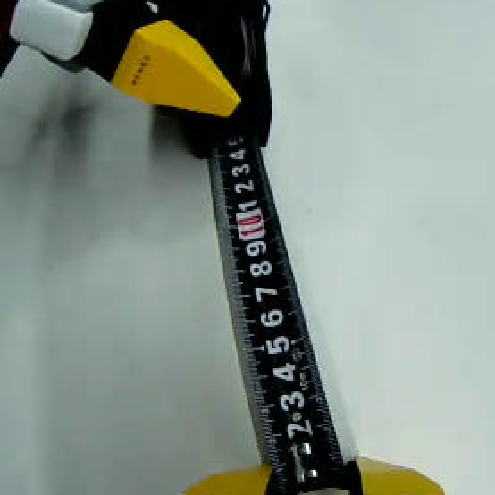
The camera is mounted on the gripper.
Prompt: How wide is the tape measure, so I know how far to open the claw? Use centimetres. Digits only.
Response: 2.4

